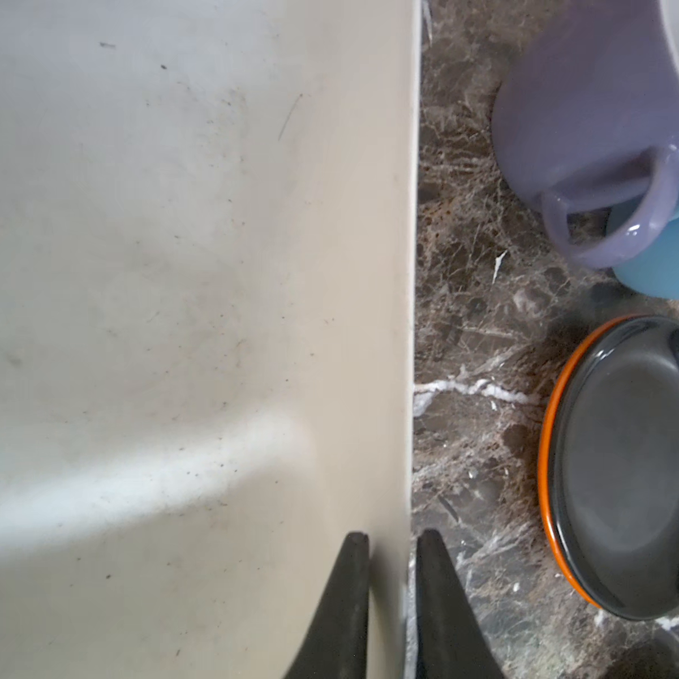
How far to go forward till I'm level with the orange plate near (545, 447)?
Answer: ~7.7 centimeters.
What forward distance along the gripper's pointing direction separates the fingertips from the plastic bin near (117, 295)?
Answer: ~5.8 centimeters.
What side-to-side motion aligns the claw with the orange plate near (545, 447)?
Answer: 7.5 centimeters to the right.
Is the gripper lined up with the plastic bin near (117, 295) to within 4 centimeters? (yes/no)
Answer: No.
